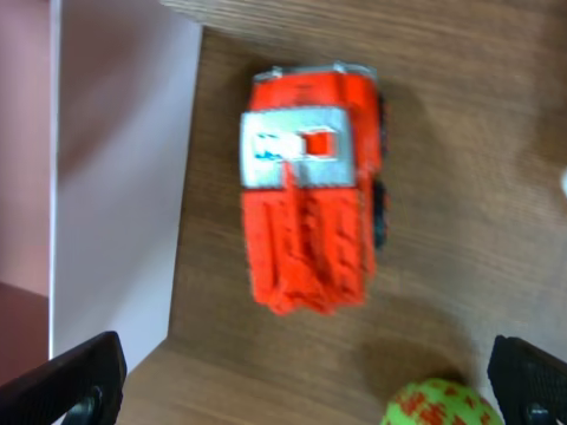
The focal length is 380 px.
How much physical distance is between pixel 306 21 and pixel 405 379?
204mm

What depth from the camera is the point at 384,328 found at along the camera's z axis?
0.704 ft

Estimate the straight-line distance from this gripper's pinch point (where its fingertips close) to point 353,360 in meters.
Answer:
0.144

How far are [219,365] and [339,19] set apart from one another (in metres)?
0.215

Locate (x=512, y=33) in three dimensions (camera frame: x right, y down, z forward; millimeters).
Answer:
(105, -83, 167)

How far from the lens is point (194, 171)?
0.224 meters

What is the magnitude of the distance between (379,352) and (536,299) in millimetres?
90

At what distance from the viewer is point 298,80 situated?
155mm

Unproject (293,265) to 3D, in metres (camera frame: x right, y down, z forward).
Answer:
(0.004, 0.020, 0.144)

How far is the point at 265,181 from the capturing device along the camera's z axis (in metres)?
0.144

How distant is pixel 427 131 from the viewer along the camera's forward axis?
0.609 ft

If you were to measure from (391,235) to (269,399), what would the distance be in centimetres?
13.4

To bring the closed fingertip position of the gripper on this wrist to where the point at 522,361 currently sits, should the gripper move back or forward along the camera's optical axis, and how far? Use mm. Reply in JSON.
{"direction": "back", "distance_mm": 17}

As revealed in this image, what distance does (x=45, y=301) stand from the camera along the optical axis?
0.269m

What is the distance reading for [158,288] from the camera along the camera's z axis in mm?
229

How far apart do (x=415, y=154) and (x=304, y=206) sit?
0.266 feet

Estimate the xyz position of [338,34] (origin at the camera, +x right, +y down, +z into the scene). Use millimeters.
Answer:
(27, -88, 187)

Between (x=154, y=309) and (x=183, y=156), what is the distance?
9.2cm

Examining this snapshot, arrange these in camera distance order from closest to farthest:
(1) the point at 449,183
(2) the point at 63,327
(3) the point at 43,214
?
(2) the point at 63,327 < (1) the point at 449,183 < (3) the point at 43,214

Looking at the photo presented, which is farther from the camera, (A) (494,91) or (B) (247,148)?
(A) (494,91)

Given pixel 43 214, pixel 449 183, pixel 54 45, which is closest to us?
pixel 54 45

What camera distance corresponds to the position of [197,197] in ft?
0.745

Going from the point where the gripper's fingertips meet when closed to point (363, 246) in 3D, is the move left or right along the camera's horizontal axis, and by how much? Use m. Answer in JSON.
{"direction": "right", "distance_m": 0.023}

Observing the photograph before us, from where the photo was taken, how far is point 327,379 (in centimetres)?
23.1

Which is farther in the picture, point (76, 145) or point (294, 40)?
point (294, 40)

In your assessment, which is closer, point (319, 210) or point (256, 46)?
point (319, 210)

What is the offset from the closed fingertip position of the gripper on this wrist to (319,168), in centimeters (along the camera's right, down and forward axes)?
(0.5, -5.0, 4.2)
